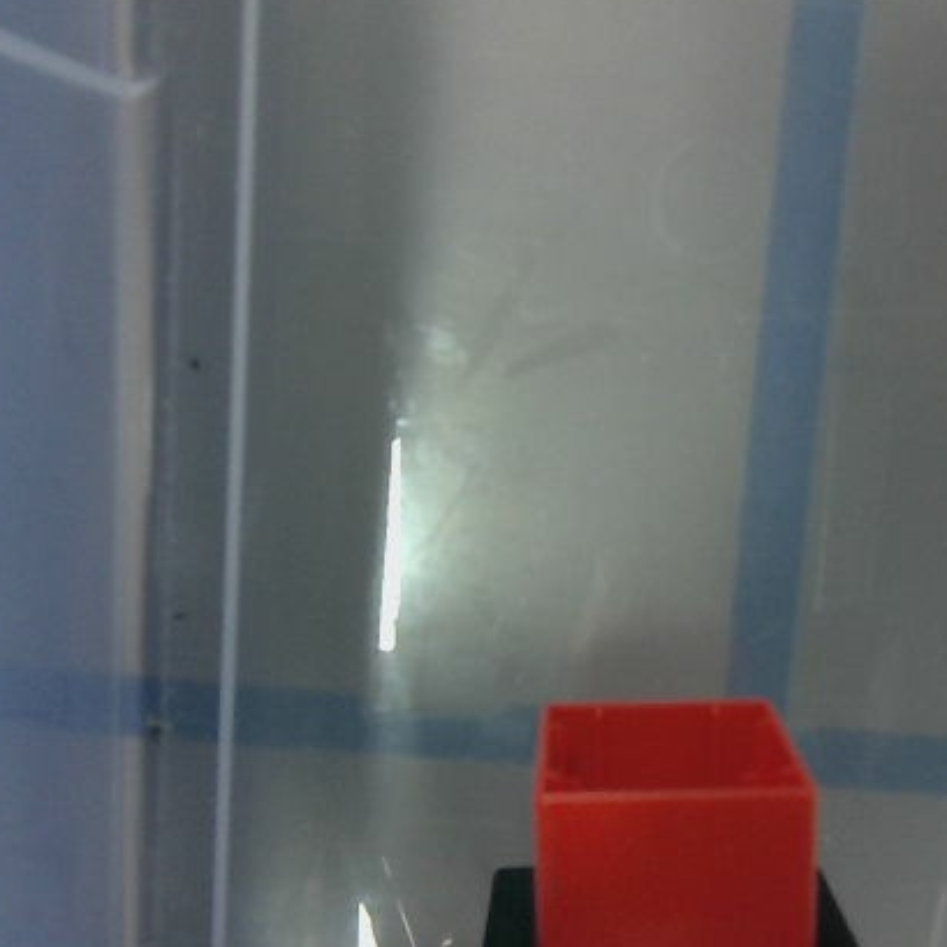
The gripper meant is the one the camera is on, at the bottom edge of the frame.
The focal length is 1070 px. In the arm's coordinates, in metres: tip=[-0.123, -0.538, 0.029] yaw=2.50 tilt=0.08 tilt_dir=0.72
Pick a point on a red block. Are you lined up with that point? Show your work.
Red block: pixel (674, 890)
Going straight down, the gripper lands at: (656, 930)
Offset right in the image ≈ 0.000 m
Offset up in the image ≈ 0.023 m
Image right, in the arm's axes = (cos(yaw), sin(yaw)) = (cos(2.50), sin(2.50)) = (-0.801, 0.598)
Image up, in the arm's axes = (-sin(yaw), cos(yaw)) = (-0.598, -0.801)
Move = offset right × image right + offset up × image up = 0.000 × (-0.801, 0.598) + 0.023 × (-0.598, -0.801) = (-0.014, -0.018) m
Target = tip + move = (-0.123, -0.538) + (-0.014, -0.018) = (-0.137, -0.556) m
Distance to move = √((-0.014)² + (-0.018)²) = 0.023 m
Lined up (within 0.02 m)? 0.023 ≥ 0.02, so no
